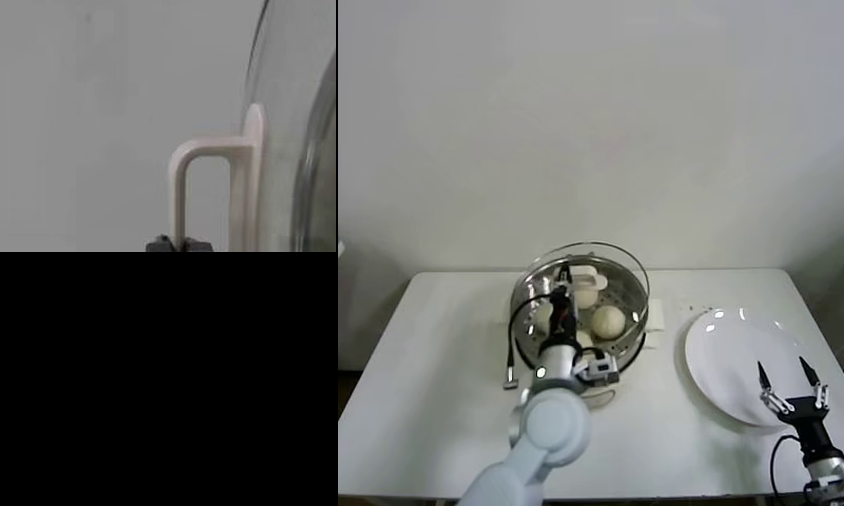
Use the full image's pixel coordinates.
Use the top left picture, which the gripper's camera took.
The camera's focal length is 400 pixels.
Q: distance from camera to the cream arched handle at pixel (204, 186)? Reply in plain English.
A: Close to 510 mm.
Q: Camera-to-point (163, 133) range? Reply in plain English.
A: It's about 506 mm away.
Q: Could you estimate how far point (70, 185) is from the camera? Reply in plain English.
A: Estimated at 509 mm.
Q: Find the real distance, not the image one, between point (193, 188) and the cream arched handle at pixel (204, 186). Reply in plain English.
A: Roughly 14 mm.
